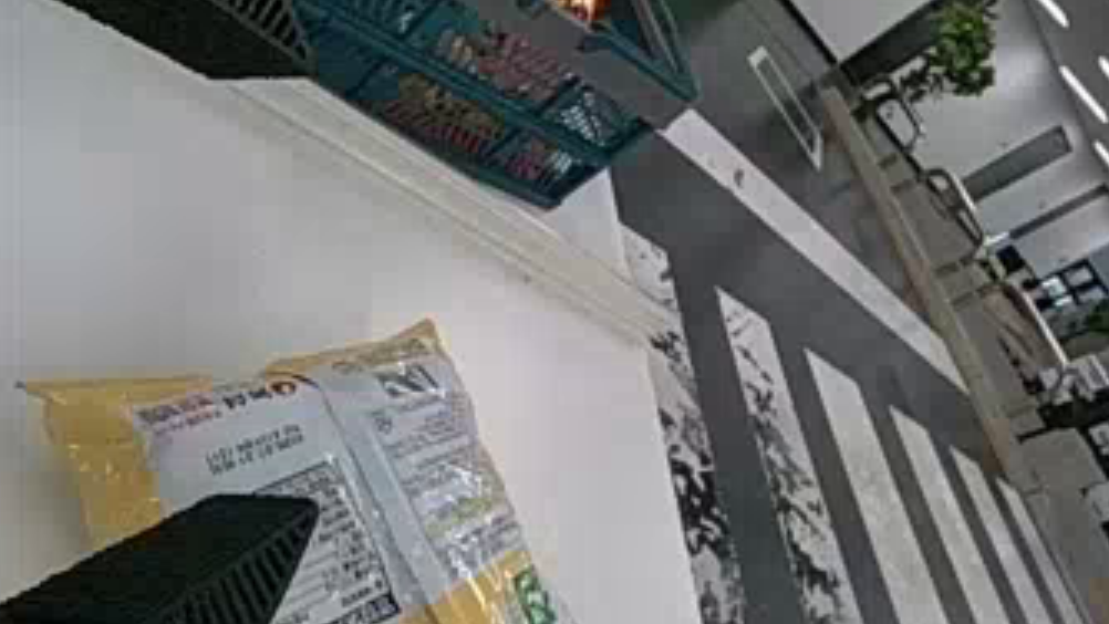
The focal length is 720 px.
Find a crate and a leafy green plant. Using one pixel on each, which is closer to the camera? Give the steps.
Crate: pixel (449, 71), depth ~ 46.2 cm
Leafy green plant: pixel (954, 71), depth ~ 853.3 cm
Comparison: 46.2 < 853.3
Closer: crate
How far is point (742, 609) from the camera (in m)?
1.911
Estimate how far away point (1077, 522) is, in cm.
615.4
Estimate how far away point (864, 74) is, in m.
9.189
